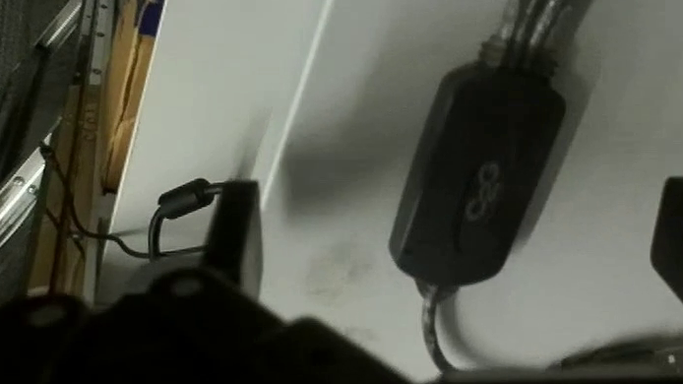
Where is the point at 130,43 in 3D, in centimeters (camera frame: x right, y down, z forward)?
(-17.9, -12.6, 60.9)

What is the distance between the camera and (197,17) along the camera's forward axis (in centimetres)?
46.4

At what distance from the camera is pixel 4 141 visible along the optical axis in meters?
0.95

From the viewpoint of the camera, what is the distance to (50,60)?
1.21m

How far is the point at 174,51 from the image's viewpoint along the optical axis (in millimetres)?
471

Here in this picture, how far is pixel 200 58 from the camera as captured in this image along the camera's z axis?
0.48 meters

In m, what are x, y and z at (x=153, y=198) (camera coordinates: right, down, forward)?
(-0.134, 0.004, 0.514)

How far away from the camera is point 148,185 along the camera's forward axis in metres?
0.51

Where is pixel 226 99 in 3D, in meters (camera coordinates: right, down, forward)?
(-0.079, -0.064, 0.495)

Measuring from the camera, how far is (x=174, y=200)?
1.460ft

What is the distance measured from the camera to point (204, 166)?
0.51m

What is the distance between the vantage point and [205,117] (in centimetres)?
49.7
